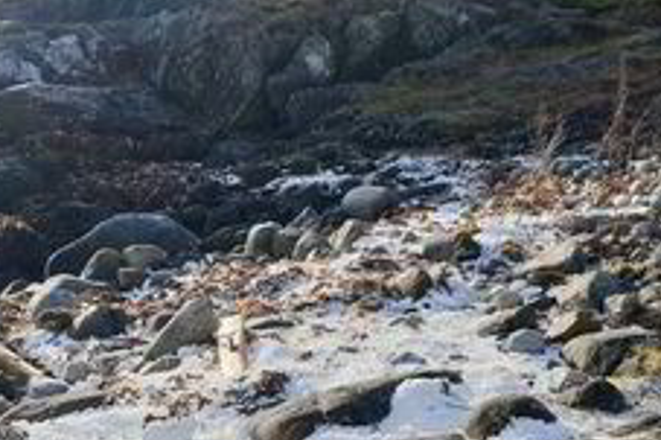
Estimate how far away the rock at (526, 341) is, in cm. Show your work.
Edges: (502, 341), (545, 343)
Physical size ≈ 33.1 cm
Size in the image = √((545 − 502)² + (343 − 341)²) = 43 px
Focal length ≈ 1110 px
Distance = focal length × physical size ÷ size in the image = 1110 × 33.1 ÷ 43 = 854.4 cm
